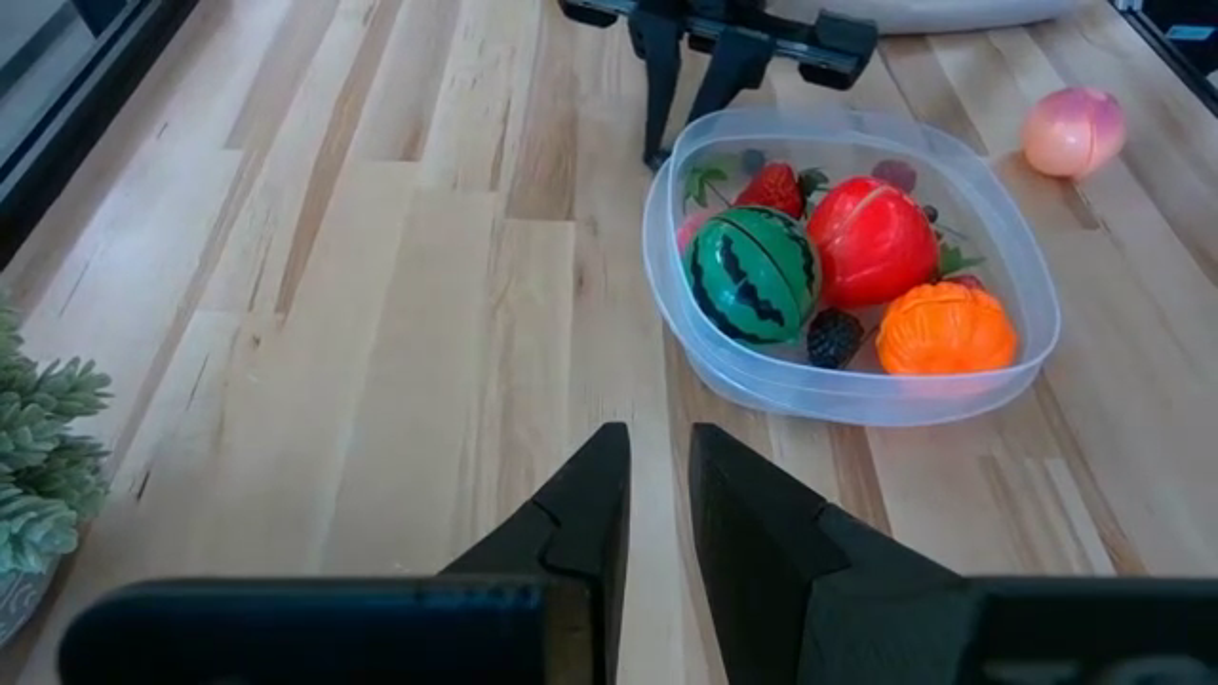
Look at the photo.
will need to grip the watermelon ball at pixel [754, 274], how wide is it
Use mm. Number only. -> 48
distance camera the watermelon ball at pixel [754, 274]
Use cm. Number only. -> 23.8
